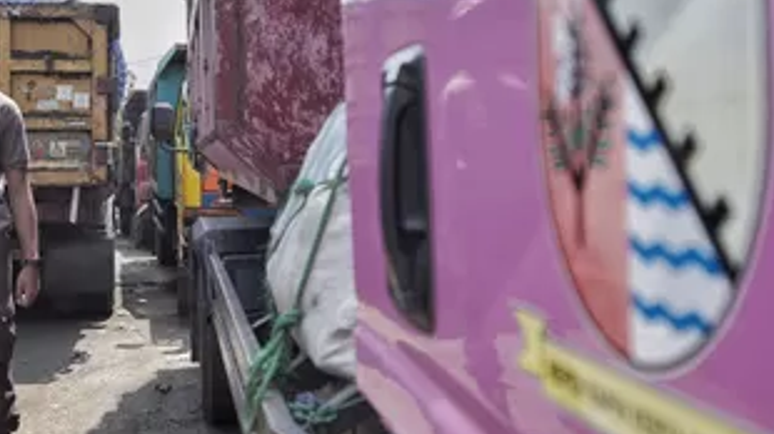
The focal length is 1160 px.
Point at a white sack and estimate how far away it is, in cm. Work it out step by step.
Position in the image: (330, 258)
Edge pixels: (323, 370), (333, 110)
Span in pixels = sqrt((333 - 323)^2 + (370 - 110)^2) = 260 px
Physical span ≈ 66.2 cm
Depth = focal length * physical span / span in pixels = 1160 * 66.2 / 260 = 295.4 cm
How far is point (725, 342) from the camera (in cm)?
129.1
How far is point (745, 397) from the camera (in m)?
1.27
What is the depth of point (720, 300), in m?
1.30
